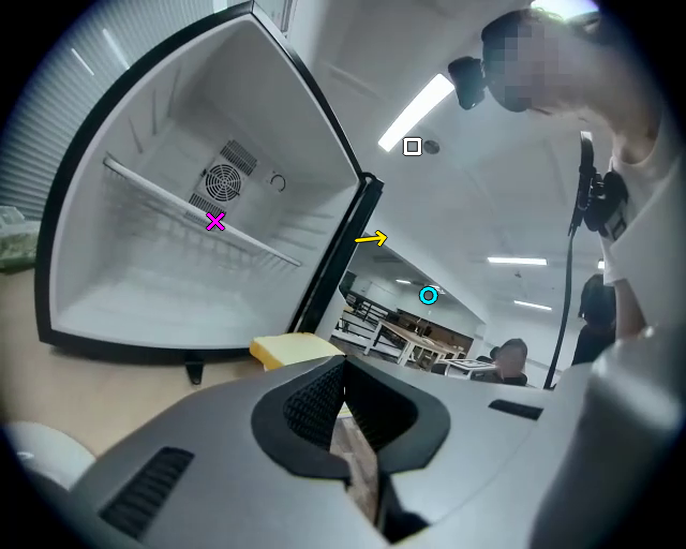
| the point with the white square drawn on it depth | 7 feet |
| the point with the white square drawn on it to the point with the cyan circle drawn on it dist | 13 feet |
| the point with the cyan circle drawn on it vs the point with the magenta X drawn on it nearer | the point with the magenta X drawn on it |
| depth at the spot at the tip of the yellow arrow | 11 feet |
